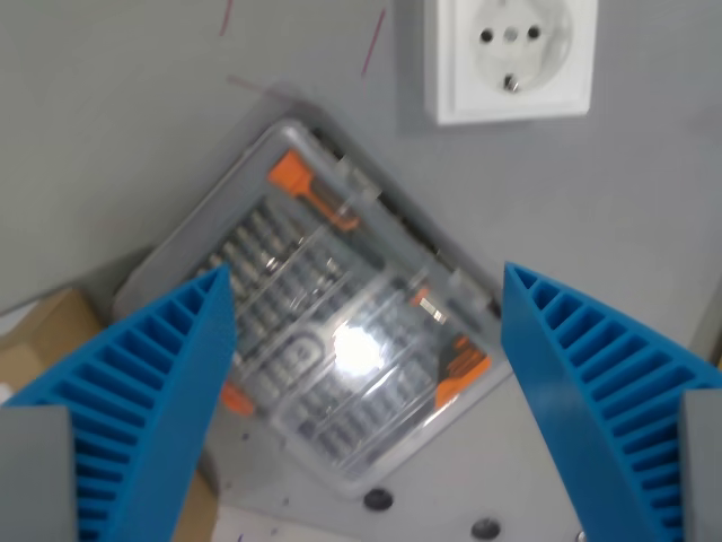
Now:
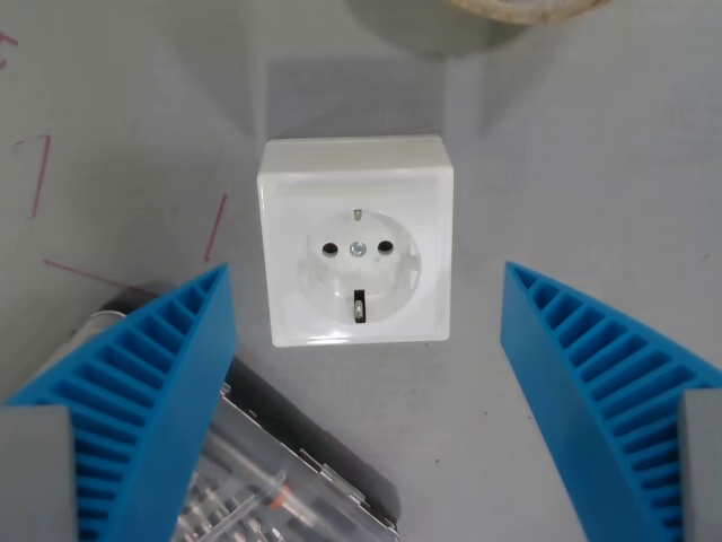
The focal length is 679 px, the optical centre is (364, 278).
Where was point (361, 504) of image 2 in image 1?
[487, 305]
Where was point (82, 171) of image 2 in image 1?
out of view
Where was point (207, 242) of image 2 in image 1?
[364, 57]
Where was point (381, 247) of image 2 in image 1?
[530, 33]
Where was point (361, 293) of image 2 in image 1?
[511, 77]
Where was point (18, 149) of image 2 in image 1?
out of view
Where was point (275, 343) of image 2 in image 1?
[439, 120]
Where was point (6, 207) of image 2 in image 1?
[199, 24]
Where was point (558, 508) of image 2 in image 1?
[660, 320]
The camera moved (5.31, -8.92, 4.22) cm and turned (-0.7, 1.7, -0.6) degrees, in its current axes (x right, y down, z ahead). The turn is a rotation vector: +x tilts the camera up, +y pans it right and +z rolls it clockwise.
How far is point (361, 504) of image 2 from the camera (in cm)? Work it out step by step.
Same point in image 1: (487, 305)
Lens distortion: small
Without the rotation = (487, 305) rotated by (0.7, -1.7, 0.6) degrees = (466, 298)
Shift in y = 298 − 504 = -206 px
Pixels from centre = 298 − 278 = 20 px
Depth = (focal length × move down − pixels from centre × move ahead) / shift = (679 × (-8.92) − 20 × 4.22) / (-206) = (-6056.68 − 84.4) / (-206) = -6141.08 / (-206) = 29.8 cm
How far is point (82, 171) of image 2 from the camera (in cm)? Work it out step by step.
Same point in image 1: out of view, so can't triangulate
Depth ≈ 25.2 cm
